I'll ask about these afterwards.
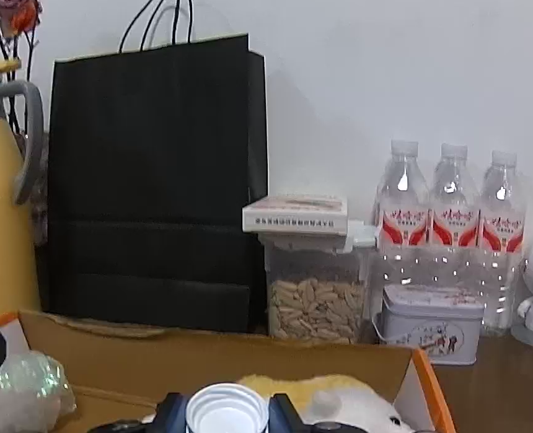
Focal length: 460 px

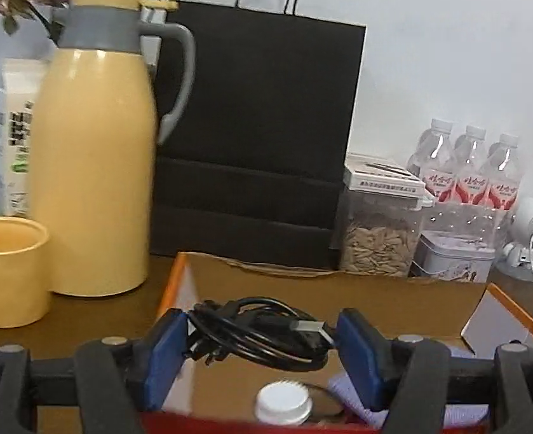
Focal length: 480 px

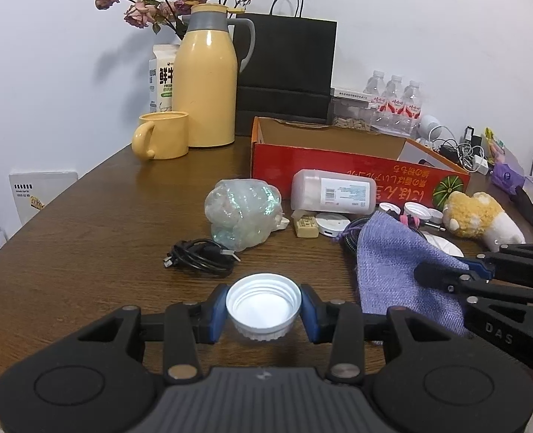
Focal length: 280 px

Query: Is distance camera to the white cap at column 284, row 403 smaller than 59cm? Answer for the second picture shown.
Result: yes
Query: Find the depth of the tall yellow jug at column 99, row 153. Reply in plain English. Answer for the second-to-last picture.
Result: 43.0cm, roughly.
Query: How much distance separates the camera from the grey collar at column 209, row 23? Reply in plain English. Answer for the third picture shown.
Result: Its depth is about 45.1cm.
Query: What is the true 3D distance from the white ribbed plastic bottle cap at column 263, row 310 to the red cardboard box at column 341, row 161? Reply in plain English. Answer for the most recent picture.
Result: roughly 23.8cm
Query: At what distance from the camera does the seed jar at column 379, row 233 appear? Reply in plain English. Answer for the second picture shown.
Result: About 60.6cm from the camera.
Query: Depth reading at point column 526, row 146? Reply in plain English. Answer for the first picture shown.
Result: 52.1cm from the camera.
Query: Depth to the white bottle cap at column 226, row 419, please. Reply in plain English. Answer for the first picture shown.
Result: 13.1cm, roughly.
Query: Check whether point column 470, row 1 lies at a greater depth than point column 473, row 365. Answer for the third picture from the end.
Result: yes
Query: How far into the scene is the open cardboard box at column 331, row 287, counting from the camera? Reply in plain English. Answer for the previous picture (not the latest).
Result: 45.9cm.
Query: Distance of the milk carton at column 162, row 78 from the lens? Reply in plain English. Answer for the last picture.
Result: Somewhere near 54.8cm.
